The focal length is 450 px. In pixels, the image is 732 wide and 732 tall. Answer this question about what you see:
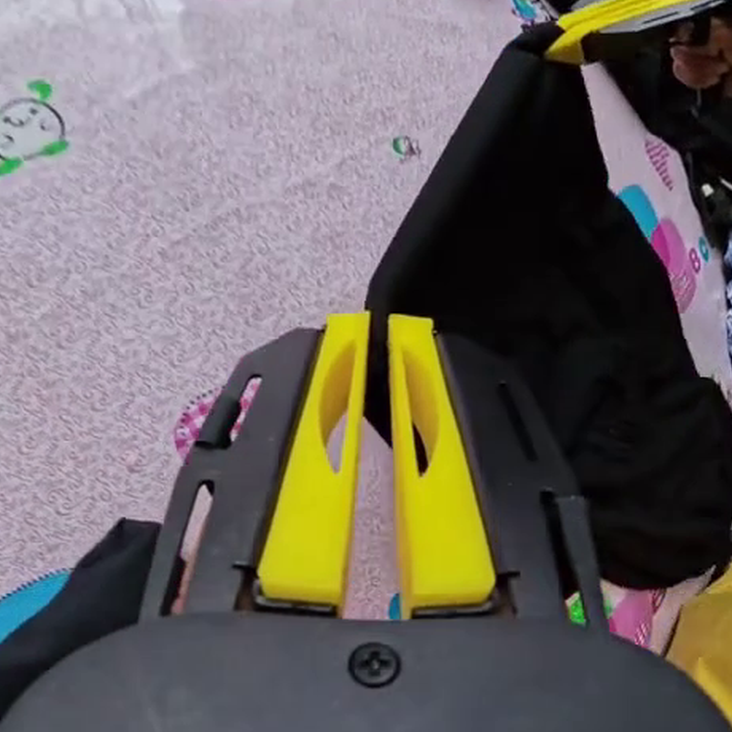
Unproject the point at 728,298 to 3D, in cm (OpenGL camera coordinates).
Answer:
(73.4, 12.1, -72.7)

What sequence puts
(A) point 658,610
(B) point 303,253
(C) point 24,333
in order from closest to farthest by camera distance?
(C) point 24,333
(B) point 303,253
(A) point 658,610

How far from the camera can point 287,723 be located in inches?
1.73

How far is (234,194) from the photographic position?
30.3 centimetres

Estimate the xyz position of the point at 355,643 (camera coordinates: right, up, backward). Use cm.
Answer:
(-0.1, -3.6, -5.3)

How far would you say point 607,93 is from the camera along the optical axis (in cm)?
57.6

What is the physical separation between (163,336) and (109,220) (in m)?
0.09

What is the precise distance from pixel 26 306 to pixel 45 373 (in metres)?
0.05

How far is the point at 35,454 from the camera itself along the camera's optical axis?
0.792 ft

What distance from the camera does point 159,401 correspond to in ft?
0.90

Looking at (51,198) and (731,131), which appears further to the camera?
(731,131)

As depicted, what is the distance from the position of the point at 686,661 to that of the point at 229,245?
85.9 centimetres

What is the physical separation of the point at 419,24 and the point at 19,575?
0.62 metres

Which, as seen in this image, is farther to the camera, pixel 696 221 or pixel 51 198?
pixel 696 221

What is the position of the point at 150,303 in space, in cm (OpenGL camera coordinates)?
(-14.4, 4.0, -27.6)

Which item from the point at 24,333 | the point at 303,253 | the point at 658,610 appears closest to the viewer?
the point at 24,333

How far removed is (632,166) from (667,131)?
0.21 m

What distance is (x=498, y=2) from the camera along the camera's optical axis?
0.48 m

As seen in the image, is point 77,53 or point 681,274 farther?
point 681,274

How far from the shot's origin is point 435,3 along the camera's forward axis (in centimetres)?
42.1

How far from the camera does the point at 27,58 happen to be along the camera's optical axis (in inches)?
9.17

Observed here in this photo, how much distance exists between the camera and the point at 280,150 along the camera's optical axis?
0.32 metres

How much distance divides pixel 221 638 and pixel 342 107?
398 millimetres
